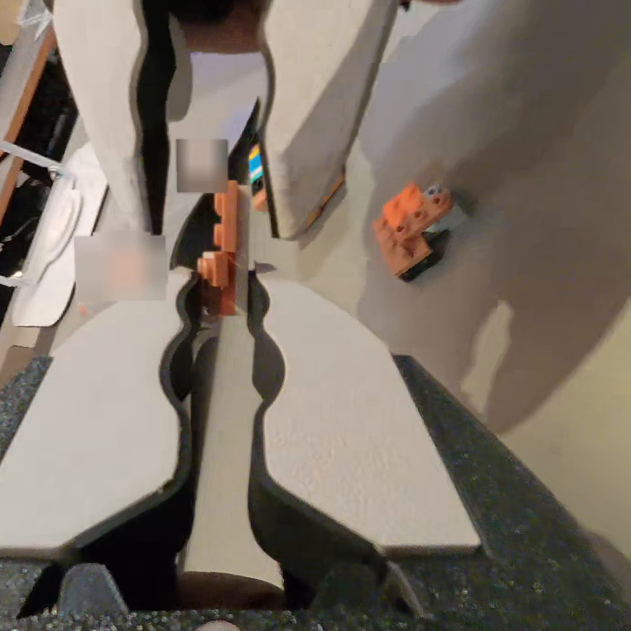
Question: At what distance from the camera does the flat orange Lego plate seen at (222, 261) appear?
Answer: Approx. 4.6 inches.

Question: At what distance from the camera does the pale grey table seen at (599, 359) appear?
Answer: Approx. 6.4 inches.

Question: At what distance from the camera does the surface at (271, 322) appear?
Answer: Approx. 4.1 inches.

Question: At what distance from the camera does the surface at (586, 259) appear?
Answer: Approx. 6.8 inches.

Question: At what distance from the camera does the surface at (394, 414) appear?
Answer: Approx. 3.4 inches.

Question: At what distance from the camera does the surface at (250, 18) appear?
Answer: Approx. 6.0 inches.

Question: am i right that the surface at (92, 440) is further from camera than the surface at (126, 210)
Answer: No.

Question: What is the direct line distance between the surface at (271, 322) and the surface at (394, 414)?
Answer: Approx. 1.2 inches.

